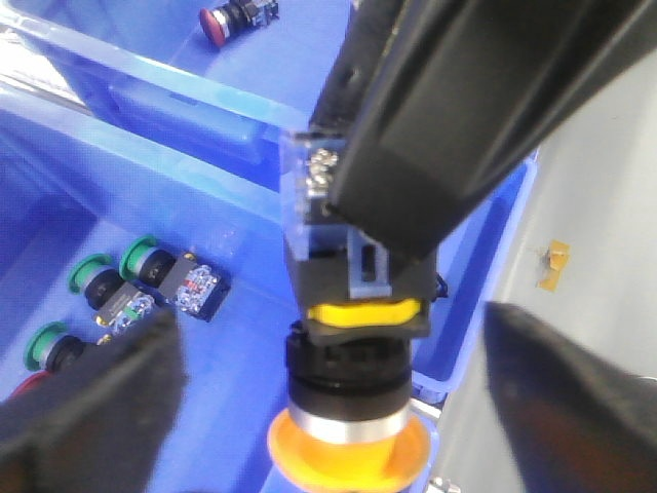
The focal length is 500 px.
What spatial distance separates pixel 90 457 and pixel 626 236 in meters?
1.237

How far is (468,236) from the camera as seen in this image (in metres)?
0.961

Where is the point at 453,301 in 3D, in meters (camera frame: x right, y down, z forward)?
(0.223, 0.140, 0.908)

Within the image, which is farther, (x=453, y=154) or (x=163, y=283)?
(x=163, y=283)

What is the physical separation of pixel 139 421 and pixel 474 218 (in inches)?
37.20

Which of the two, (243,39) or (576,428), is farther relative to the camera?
(243,39)

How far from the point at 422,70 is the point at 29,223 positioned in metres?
0.433

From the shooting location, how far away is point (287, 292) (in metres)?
0.365

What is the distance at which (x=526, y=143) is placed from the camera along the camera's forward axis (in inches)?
3.47

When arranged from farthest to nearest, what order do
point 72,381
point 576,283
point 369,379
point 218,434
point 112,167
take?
point 576,283
point 218,434
point 112,167
point 369,379
point 72,381

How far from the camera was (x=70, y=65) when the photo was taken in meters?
0.336

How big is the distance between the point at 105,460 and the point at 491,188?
0.251ft

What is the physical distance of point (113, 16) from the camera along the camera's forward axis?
1.396ft

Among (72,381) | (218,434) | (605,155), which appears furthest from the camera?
(605,155)

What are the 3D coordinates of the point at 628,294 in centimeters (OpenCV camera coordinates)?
(61.8, 14.6, 105.0)

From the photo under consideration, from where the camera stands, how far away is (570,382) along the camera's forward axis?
80 mm

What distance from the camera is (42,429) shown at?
0.063 m

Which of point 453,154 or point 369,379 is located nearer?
point 453,154

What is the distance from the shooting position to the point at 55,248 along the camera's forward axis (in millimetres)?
432

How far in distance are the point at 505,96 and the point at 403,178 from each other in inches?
0.87

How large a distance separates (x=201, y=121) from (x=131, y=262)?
0.143m

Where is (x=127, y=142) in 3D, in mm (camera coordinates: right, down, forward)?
(-111, -45, 277)

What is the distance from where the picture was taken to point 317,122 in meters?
0.127
